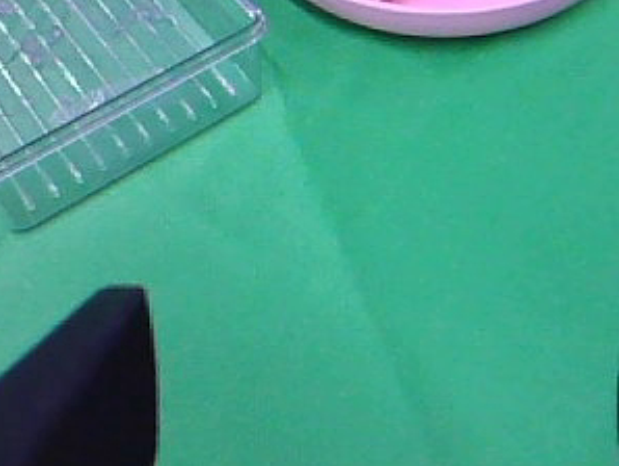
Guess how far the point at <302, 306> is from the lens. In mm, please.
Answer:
404 mm, roughly.
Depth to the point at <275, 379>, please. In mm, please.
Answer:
Looks like 389 mm.
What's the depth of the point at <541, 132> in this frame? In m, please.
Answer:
I'd say 0.44 m.
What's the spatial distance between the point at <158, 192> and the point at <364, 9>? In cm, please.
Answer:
Best guess: 12 cm.
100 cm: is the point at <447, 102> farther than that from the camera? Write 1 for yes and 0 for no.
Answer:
0
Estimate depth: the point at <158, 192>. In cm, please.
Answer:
44 cm, roughly.
